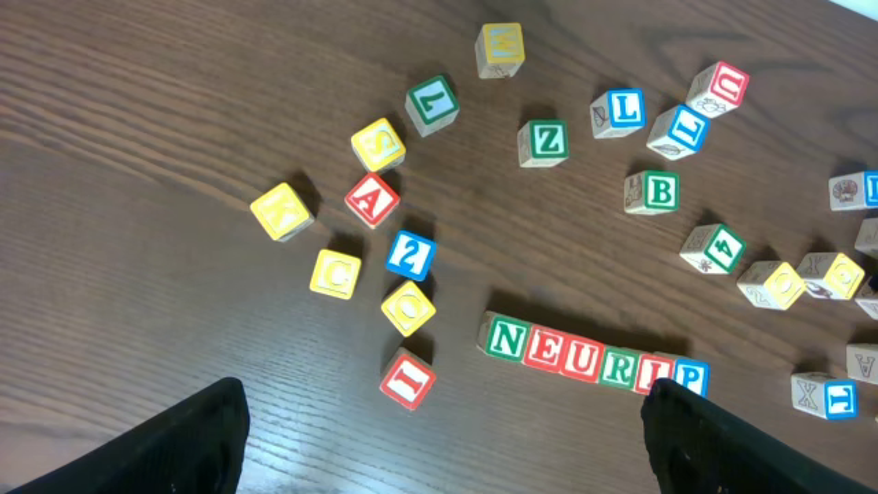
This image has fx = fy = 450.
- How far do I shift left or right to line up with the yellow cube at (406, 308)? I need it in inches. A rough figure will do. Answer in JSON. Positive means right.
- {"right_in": -1}
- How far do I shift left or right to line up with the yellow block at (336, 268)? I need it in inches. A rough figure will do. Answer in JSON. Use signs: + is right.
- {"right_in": -3}
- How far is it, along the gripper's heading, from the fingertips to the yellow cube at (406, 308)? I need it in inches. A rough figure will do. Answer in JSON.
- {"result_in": 8}
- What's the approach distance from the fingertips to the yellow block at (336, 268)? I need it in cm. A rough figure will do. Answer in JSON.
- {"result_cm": 20}
